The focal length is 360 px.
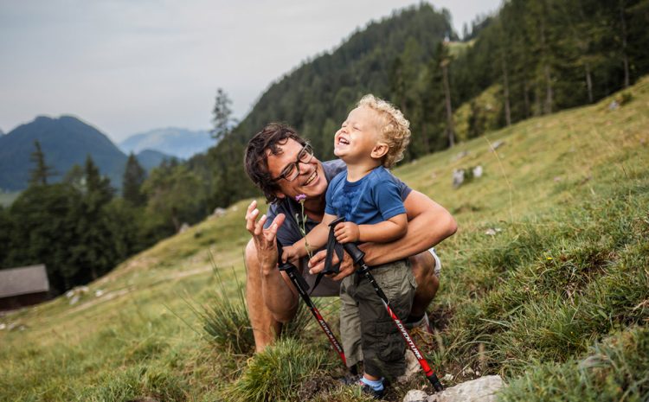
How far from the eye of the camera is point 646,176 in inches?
169

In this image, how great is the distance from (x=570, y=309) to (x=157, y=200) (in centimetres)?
6806

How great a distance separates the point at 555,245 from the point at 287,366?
8.09 feet

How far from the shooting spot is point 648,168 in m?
4.70

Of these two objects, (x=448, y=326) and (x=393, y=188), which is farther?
(x=448, y=326)

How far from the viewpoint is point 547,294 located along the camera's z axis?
266 cm

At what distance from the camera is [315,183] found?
335 centimetres

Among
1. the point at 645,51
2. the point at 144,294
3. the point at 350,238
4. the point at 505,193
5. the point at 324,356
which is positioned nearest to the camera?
the point at 350,238

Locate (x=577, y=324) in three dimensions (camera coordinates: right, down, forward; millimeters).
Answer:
(1529, 748, 2178)

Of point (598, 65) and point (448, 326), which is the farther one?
point (598, 65)

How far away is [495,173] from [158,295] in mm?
15683

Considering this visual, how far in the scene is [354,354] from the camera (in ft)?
9.70

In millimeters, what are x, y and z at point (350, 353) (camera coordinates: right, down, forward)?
(209, 1245, 2947)

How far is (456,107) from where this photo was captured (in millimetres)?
73188

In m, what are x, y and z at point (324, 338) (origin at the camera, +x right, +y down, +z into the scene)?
(0.00, 1.42, 3.72)

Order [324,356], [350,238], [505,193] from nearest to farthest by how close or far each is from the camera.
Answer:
[350,238] → [324,356] → [505,193]

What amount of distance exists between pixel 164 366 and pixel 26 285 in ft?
161

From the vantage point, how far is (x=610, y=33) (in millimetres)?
35156

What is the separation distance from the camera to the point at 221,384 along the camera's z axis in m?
3.33

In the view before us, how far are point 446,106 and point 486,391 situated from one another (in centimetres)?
4931

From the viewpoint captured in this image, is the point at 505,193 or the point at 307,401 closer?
the point at 307,401

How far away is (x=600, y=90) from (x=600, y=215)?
49.9 meters

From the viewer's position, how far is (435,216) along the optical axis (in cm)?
286
